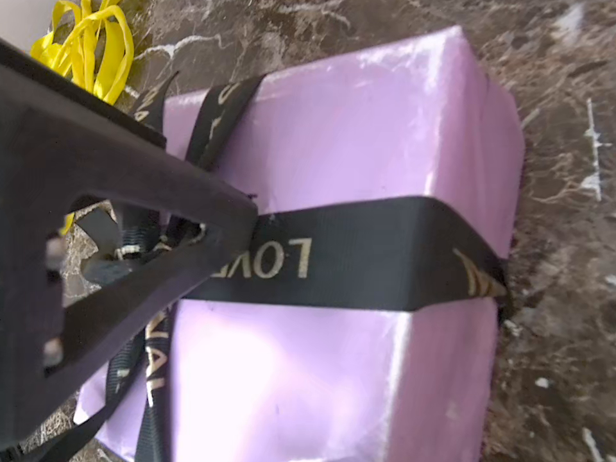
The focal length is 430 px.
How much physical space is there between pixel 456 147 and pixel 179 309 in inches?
3.66

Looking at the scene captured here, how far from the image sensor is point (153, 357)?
133 millimetres

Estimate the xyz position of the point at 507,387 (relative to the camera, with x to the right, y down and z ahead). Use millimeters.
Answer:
(66, 50, 153)

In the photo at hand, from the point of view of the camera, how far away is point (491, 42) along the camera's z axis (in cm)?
19.6

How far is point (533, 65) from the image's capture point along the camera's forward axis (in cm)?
18.3

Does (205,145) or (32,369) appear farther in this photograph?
(205,145)

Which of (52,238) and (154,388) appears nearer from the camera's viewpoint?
(52,238)

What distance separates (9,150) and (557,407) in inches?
6.38

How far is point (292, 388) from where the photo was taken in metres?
0.109

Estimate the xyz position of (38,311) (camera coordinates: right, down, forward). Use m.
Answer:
(-0.049, 0.013, 0.071)

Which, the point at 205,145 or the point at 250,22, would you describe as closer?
the point at 205,145

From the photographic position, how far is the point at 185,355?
0.132 m

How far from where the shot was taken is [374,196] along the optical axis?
111 millimetres

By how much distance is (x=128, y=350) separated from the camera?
14.2 centimetres

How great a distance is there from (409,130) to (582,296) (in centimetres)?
8.6

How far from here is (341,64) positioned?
0.419 ft

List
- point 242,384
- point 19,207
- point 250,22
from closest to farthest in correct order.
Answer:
point 19,207, point 242,384, point 250,22

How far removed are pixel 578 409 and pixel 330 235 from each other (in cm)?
9.7

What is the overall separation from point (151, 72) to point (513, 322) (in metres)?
0.314

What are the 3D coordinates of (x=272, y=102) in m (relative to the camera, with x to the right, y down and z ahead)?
(-0.012, -0.036, 0.138)

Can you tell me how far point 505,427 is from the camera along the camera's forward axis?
0.492 ft

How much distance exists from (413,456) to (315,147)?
0.078 meters

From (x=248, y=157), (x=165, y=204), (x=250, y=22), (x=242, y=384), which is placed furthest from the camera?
(x=250, y=22)
